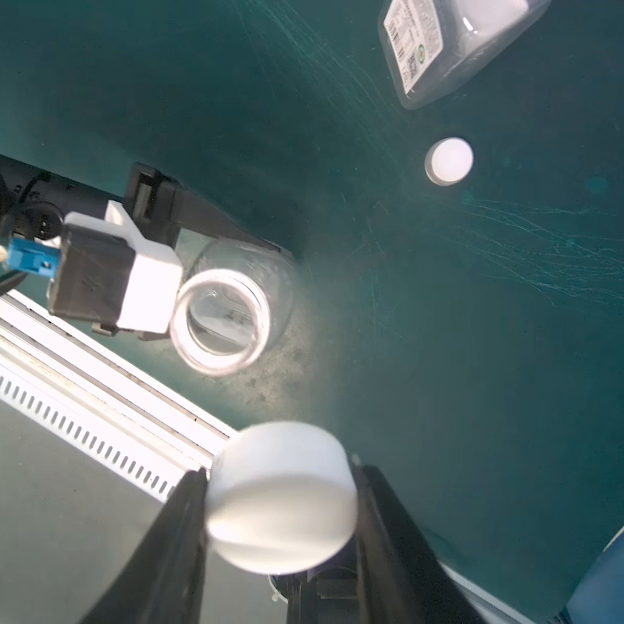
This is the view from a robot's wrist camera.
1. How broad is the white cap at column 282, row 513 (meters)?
about 0.036 meters
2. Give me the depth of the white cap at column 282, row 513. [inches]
about 3.1 inches
